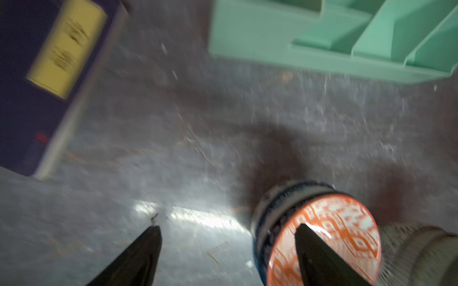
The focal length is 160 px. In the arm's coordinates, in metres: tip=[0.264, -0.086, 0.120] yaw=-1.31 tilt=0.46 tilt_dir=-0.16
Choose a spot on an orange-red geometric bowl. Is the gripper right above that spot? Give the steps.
Orange-red geometric bowl: at (329, 230)
Going straight down, the gripper lands at: (209, 180)
Gap right in the image ~ 0.100 m
Gap up in the image ~ -0.028 m
Image right, in the arm's axes = (cos(yaw), sin(yaw)) = (cos(-1.31), sin(-1.31)) = (0.258, -0.966)
Image up, in the arm's axes = (-sin(yaw), cos(yaw)) = (0.966, 0.258)
Move = gap right * image right + gap up * image up = 0.100 * (0.258, -0.966) + (-0.028) * (0.966, 0.258) = (-0.001, -0.104) m
Target = tip + move = (0.264, -0.086) + (-0.001, -0.104) = (0.263, -0.190) m
Length of the move = sqrt((-0.001)**2 + (-0.104)**2) = 0.104 m
Lined up (within 0.02 m)? 0.104 >= 0.02, so no
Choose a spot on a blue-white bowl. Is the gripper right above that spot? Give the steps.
Blue-white bowl: at (273, 205)
Going straight down, the gripper lands at: (209, 180)
Gap right in the image ~ 0.053 m
Gap up in the image ~ -0.009 m
Image right, in the arm's axes = (cos(yaw), sin(yaw)) = (cos(-1.31), sin(-1.31)) = (0.258, -0.966)
Image up, in the arm's axes = (-sin(yaw), cos(yaw)) = (0.966, 0.258)
Move = gap right * image right + gap up * image up = 0.053 * (0.258, -0.966) + (-0.009) * (0.966, 0.258) = (0.005, -0.054) m
Target = tip + move = (0.264, -0.086) + (0.005, -0.054) = (0.269, -0.140) m
Length of the move = sqrt(0.005**2 + (-0.054)**2) = 0.054 m
Lined up (within 0.02 m)? 0.054 >= 0.02, so no
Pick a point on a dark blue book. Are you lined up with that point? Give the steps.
Dark blue book: at (37, 86)
Going straight down, the gripper lands at: (209, 180)
Gap right in the image ~ -0.167 m
Gap up in the image ~ 0.098 m
Image right, in the arm's axes = (cos(yaw), sin(yaw)) = (cos(-1.31), sin(-1.31)) = (0.258, -0.966)
Image up, in the arm's axes = (-sin(yaw), cos(yaw)) = (0.966, 0.258)
Move = gap right * image right + gap up * image up = -0.167 * (0.258, -0.966) + 0.098 * (0.966, 0.258) = (0.052, 0.187) m
Target = tip + move = (0.264, -0.086) + (0.052, 0.187) = (0.316, 0.101) m
Length of the move = sqrt(0.052**2 + 0.187**2) = 0.194 m
Lined up (within 0.02 m)? 0.194 >= 0.02, so no
